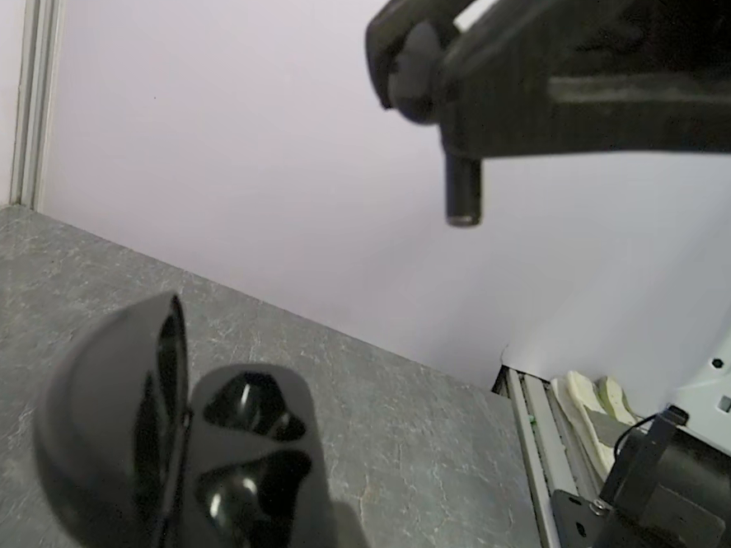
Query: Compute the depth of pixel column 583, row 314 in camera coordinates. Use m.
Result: ~0.753 meters
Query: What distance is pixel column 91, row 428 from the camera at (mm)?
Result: ~61 millimeters
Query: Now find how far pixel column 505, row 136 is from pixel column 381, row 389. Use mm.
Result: ~553 millimeters
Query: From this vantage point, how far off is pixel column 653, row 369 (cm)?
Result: ~76.4 centimeters
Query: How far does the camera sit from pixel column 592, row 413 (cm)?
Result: ~68.7 centimeters
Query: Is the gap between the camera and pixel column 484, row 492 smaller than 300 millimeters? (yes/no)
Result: no
